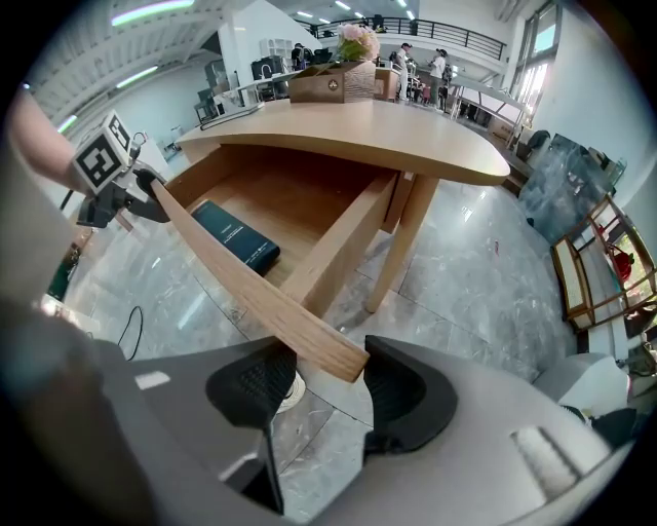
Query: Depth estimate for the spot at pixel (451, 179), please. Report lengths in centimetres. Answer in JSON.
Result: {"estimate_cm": 10.2}
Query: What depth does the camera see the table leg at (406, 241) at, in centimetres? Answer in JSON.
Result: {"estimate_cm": 23.4}
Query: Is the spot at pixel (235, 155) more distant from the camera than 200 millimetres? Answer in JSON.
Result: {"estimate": true}
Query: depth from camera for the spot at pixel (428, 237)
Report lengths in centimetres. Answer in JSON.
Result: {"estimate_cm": 61.1}
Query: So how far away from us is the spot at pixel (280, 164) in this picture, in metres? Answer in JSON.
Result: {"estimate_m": 0.273}
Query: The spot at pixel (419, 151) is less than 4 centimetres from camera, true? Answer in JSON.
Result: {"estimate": false}
